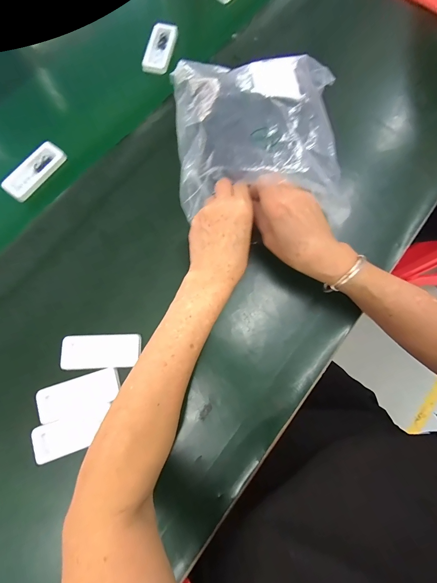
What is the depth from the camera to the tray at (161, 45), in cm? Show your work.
Edges: (168, 24), (152, 74)
Physical size across the view: about 8.2 cm
Size in the image = sqrt((168 - 152)^2 + (74 - 24)^2) = 52 px
Focal length: about 280 px
Depth = focal length * physical size / size in the image = 280 * 8.2 / 52 = 44.2 cm
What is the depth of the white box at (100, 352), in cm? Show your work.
Edges: (61, 353), (140, 351)
Physical size across the view: about 9.2 cm
Size in the image = sqrt((140 - 61)^2 + (353 - 351)^2) = 79 px
Depth = focal length * physical size / size in the image = 280 * 9.2 / 79 = 32.6 cm
